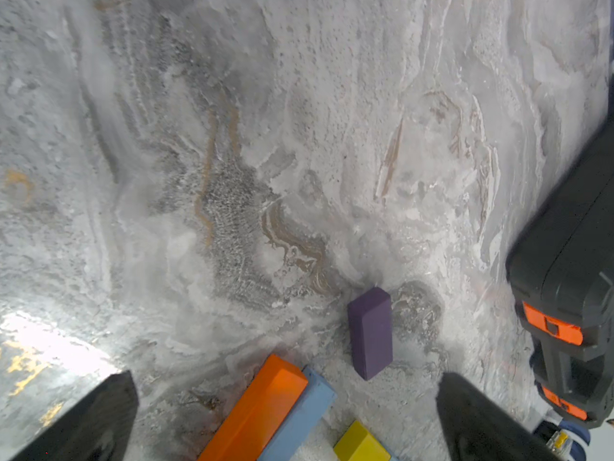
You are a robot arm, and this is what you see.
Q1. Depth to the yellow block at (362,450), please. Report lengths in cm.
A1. 26.2

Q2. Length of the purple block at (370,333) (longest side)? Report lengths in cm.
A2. 6.4

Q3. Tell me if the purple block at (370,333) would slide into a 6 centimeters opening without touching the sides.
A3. yes

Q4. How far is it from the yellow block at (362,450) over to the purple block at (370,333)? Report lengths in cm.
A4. 10.8

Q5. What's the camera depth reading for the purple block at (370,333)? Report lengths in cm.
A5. 22.6

